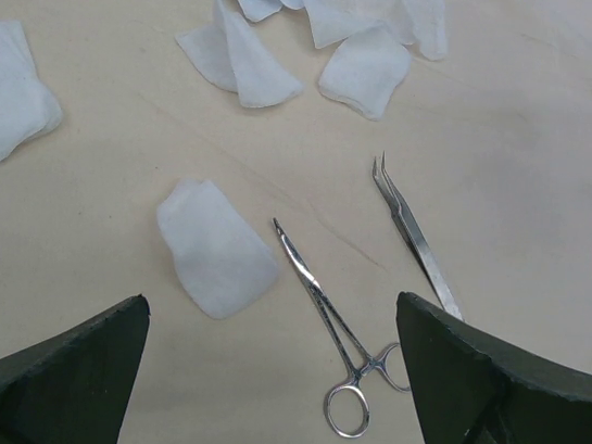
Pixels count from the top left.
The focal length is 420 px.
Report the depth value at the spot at column 294, row 278.
~0.236 metres

What's the camera depth reading for the spot at column 336, row 264?
~0.246 metres

In three-dimensional space, how far apart are the spot at column 336, row 264 and the spot at column 445, row 198?
~0.094 metres

Does the spot at column 109, row 102 fall at a range of less than 0.15 metres from the camera?
no

The spot at column 190, row 16 closer than 0.6 metres to the lens?
yes

How far away does the spot at column 37, row 14 sit from the point where this was shot?
~0.231 metres

I want to know how far the spot at column 190, row 16 is from the spot at column 294, row 278.
~0.171 metres

